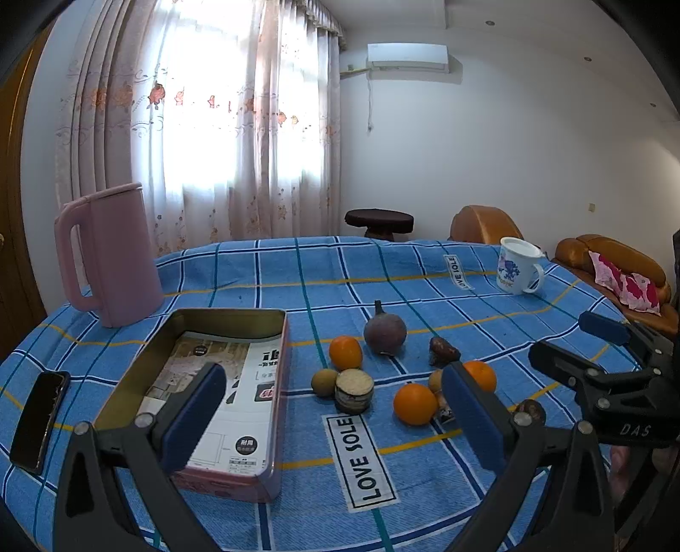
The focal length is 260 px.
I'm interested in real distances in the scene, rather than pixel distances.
measured distance point (445, 81) to point (363, 448): 2.90 meters.
true distance point (476, 113) to point (492, 167): 0.57 meters.
point (458, 391) depth value: 0.09 meters.
direct distance point (501, 138)–point (458, 391): 2.80 meters.
which farther point (363, 448) or point (445, 81): Point (445, 81).
distance from camera to point (476, 113): 1.80 meters.
point (335, 170) z-depth: 2.31 meters.
sensor-to-point (492, 167) distance: 1.97 meters.
